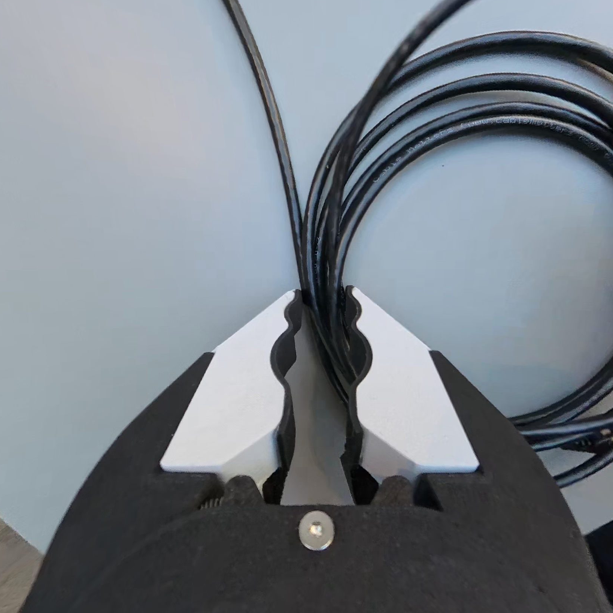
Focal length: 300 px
**Question:** Which is farther from the spot the photo was taken from, the surface at (18,552) or the pale blue-grey table at (102,155)?
a. the surface at (18,552)
b. the pale blue-grey table at (102,155)
**Answer:** a.

**Question:** Give the depth of the surface at (328,437) relative to the camera.
a. 6.6 inches
b. 3.7 inches
**Answer:** a.

**Question:** Camera-to-surface at (409,562) range?
a. 0.7 inches
b. 1.7 inches
c. 2.7 inches
d. 1.1 inches
**Answer:** b.

**Question:** Find the distance between the surface at (51,93) and the camera.
a. 6.0 inches
b. 12.8 inches
**Answer:** a.

**Question:** Can you tell how far the surface at (204,56) is from the camera?
a. 5.6 inches
b. 1.0 inches
c. 3.2 inches
d. 1.8 inches
**Answer:** a.

**Question:** What's the distance to the surface at (610,17) from the camera position?
a. 11.0 inches
b. 7.4 inches
c. 5.0 inches
**Answer:** c.

**Question:** Find the depth of the surface at (460,17).
a. 10.1 inches
b. 5.2 inches
c. 19.5 inches
**Answer:** b.

**Question:** Measure the straight-line distance from the surface at (328,437) to the pale blue-grey table at (102,155).
a. 3.5 inches
b. 7.2 inches
**Answer:** b.

